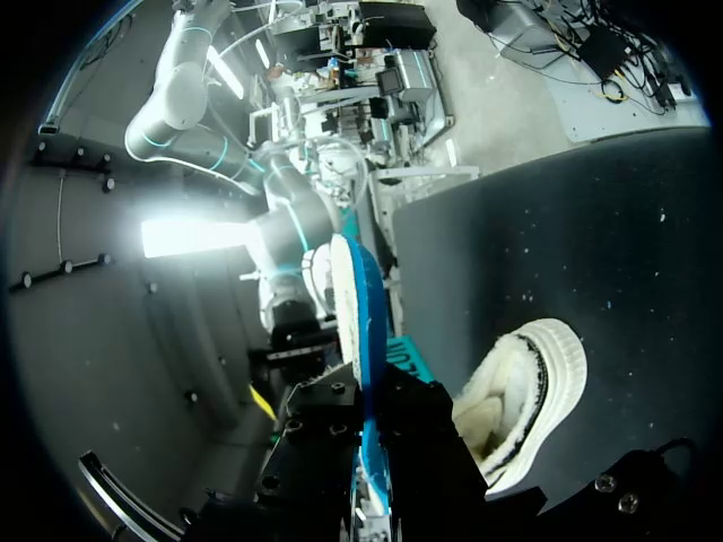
Query: How far is it from the spot at pixel <424, 274> over to the spot at pixel <490, 429> in metres?
Result: 0.34 m
Query: From this vantage point, how far off is the spot at pixel <236, 302> in metres?
Result: 4.27 m
Query: I want to know how far the spot at pixel <398, 186> is from the camera. I need it in metres.
Result: 1.32 m
Query: How far off is the spot at pixel <193, 402> from the spot at pixel <236, 302> in metres?
Result: 2.42 m
Query: Note to self: check how much farther the spot at pixel <174, 250> is from the camera than the spot at pixel <424, 274>. I need it in metres.
Result: 1.10 m
Query: Along the viewing direction, how far away is the spot at pixel <193, 402> in metres?
Result: 2.20 m
Query: What's farther from the viewpoint: the spot at pixel <490, 429> or the spot at pixel <501, 101>?
Result: The spot at pixel <501, 101>
Query: From the spot at pixel <398, 186>, how far is the spot at pixel <174, 250> in metres?
Result: 1.97 m
